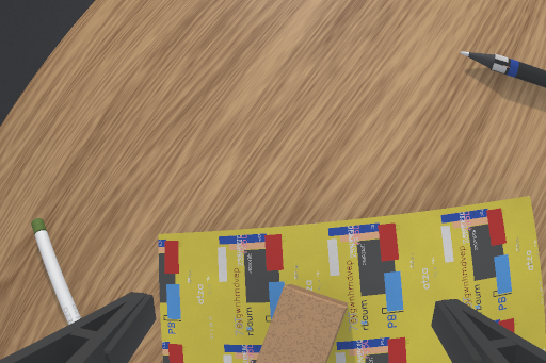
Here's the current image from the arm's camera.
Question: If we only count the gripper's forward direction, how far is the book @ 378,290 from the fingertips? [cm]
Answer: Approximately 7.6 centimetres.

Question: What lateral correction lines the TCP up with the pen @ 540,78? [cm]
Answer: 15.2 centimetres right.

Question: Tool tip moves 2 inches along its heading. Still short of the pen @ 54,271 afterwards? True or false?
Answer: True.

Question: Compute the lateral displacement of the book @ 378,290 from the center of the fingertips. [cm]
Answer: 4.1 centimetres right.

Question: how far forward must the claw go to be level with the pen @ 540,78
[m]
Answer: Approximately 0.114 metres.

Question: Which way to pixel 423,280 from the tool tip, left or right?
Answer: Right.

